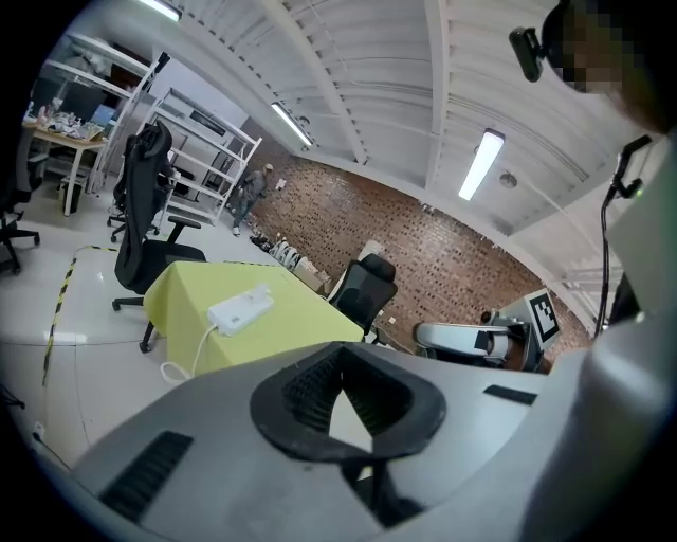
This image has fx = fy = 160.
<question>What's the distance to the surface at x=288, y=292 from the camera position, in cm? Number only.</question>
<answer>71.5</answer>
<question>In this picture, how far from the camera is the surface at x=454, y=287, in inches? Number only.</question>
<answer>92.1</answer>
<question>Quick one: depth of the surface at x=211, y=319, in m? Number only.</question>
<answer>0.318</answer>
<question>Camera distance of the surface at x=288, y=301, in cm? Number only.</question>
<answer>65.1</answer>
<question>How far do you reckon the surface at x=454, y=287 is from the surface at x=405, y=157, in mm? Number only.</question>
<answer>2474</answer>
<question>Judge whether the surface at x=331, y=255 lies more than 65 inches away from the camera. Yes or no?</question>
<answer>yes</answer>
